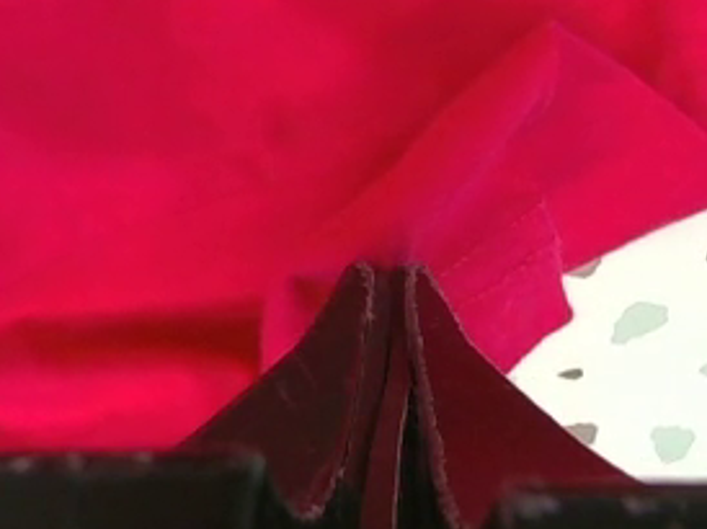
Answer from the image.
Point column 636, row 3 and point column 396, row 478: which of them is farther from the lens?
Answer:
point column 636, row 3
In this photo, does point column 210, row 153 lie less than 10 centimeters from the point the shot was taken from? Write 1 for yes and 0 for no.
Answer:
0
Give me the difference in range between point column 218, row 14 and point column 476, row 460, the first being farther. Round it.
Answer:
approximately 11 centimeters
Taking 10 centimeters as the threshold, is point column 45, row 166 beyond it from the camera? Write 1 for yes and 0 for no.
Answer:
1
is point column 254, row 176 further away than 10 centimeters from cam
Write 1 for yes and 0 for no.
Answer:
1
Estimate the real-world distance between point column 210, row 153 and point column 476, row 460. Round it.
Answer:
approximately 14 centimeters
